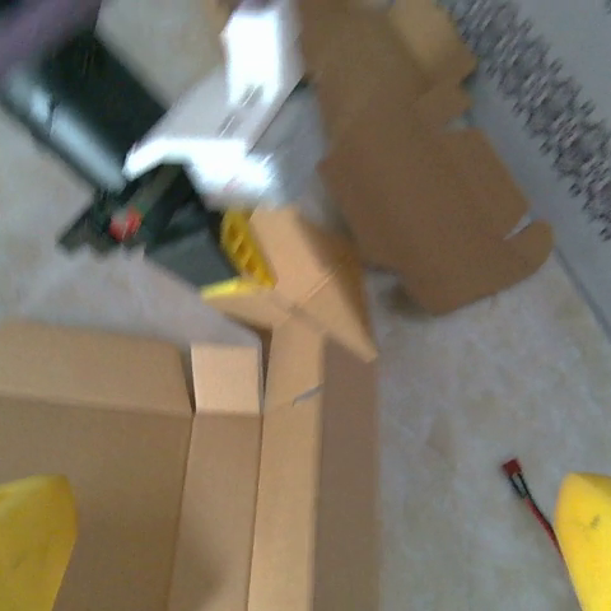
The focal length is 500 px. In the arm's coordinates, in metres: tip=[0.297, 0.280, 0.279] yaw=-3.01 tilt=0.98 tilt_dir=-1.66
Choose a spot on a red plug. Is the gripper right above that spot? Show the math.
Red plug: at (519, 479)
Where the gripper would land: (182, 557)
Error right in the image ≈ 0.267 m
Error up in the image ≈ 0.060 m
Image right, in the arm's axes = (cos(yaw), sin(yaw)) = (cos(-3.01), sin(-3.01)) = (-0.991, -0.131)
Image up, in the arm's axes = (-sin(yaw), cos(yaw)) = (0.131, -0.991)
Move = error right * image right + error up * image up = 0.267 * (-0.991, -0.131) + 0.060 * (0.131, -0.991) = (-0.257, -0.094) m
Target = tip + move = (0.297, 0.280) + (-0.257, -0.094) = (0.040, 0.186) m
Length of the move = sqrt((-0.257)^2 + (-0.094)^2) = 0.274 m
Lined up (within 0.02 m)? 0.274 >= 0.02, so no
